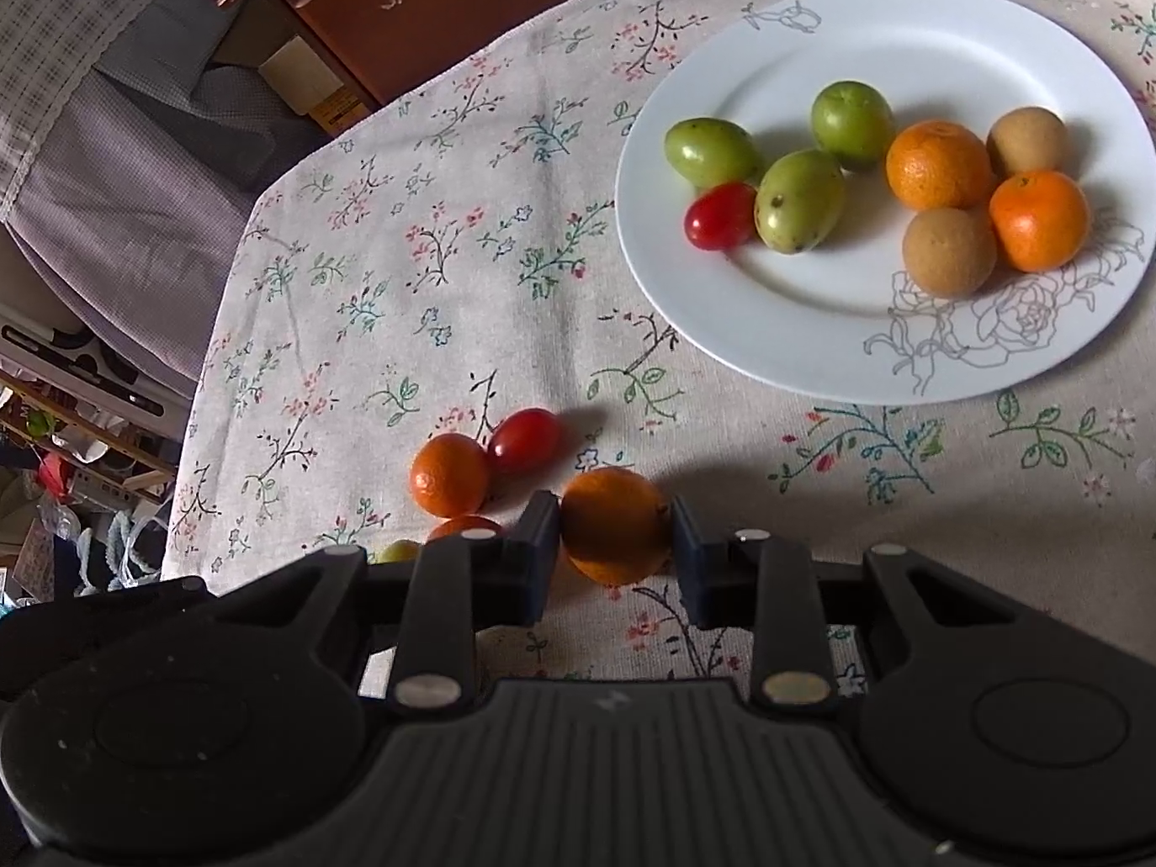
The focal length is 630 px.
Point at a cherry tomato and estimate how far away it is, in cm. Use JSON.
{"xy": [719, 221], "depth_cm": 20.1}
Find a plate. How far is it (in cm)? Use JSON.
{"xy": [836, 320], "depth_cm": 18.1}
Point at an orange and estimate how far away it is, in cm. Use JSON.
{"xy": [939, 165], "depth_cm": 16.3}
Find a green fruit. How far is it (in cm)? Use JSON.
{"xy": [798, 203], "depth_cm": 18.4}
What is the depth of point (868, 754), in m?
0.045
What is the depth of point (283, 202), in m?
0.405
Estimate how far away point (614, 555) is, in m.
0.142
